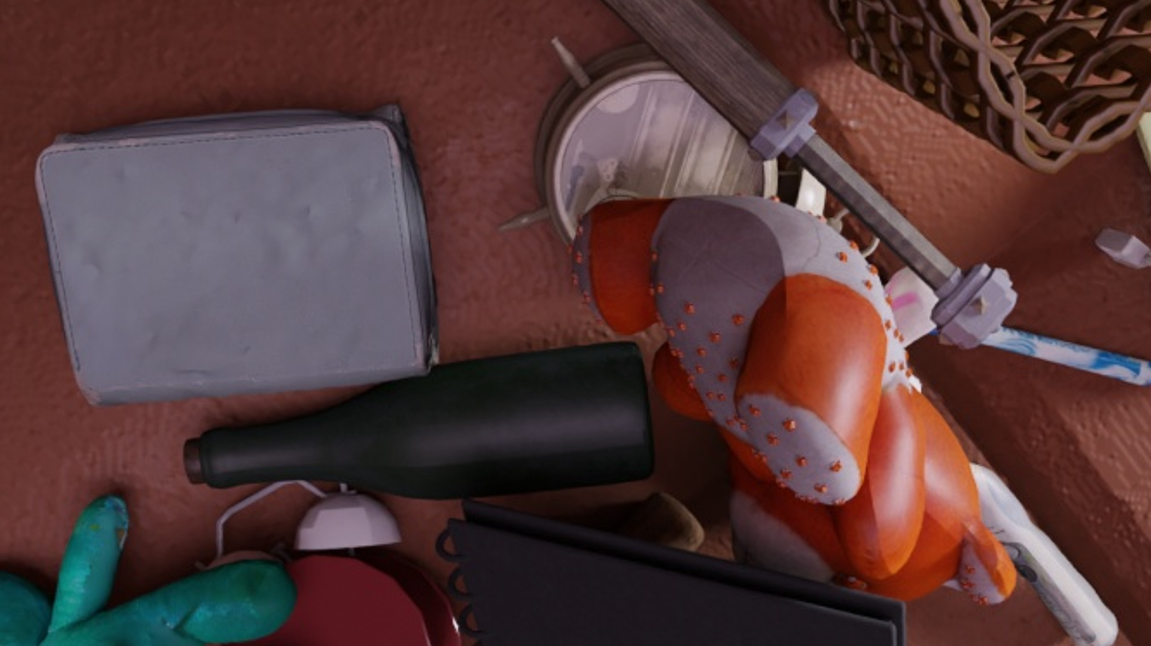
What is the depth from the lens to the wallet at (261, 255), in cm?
57.4
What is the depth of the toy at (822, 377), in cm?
54.7
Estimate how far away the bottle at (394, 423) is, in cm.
60.8
